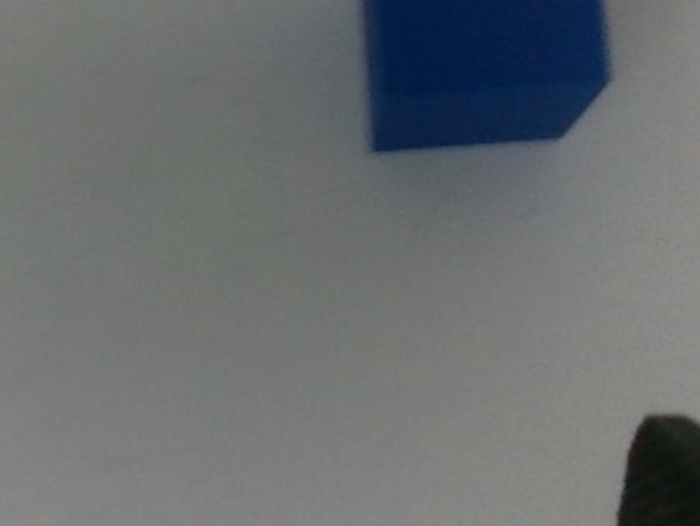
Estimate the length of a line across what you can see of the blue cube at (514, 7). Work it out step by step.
Physical size ≈ 5.1 cm
Endpoints: (366, 19), (601, 1)
Apparent size = sqrt((601 - 366)^2 + (19 - 1)^2) = 236 px
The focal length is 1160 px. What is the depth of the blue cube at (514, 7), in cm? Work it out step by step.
Depth = focal length * physical size / apparent size = 1160 * 5.1 / 236 = 25.1 cm
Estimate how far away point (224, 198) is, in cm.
31.2
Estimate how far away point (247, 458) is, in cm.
30.1
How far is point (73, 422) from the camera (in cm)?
30.5
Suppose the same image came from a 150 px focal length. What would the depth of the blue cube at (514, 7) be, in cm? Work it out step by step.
Depth = focal length * physical size / apparent size = 150 * 5.1 / 236 = 3.2 cm
